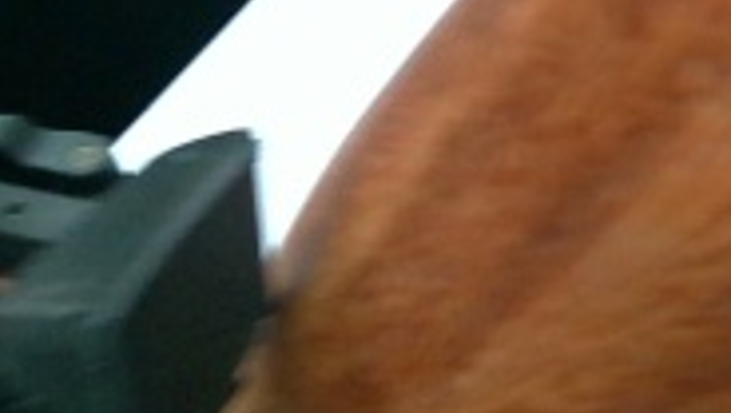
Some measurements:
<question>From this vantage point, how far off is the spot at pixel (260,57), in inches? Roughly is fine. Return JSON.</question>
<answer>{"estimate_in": 19}</answer>
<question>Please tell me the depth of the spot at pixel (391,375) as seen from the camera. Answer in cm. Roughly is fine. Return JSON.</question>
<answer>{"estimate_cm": 8}</answer>
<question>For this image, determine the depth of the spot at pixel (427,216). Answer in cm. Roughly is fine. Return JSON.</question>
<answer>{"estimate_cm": 8}</answer>
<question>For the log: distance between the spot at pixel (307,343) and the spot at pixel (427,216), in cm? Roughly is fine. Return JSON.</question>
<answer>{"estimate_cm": 2}</answer>
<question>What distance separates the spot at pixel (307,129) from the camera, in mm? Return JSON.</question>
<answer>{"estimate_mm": 431}</answer>
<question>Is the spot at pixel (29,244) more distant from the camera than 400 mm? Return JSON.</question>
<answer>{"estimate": false}</answer>
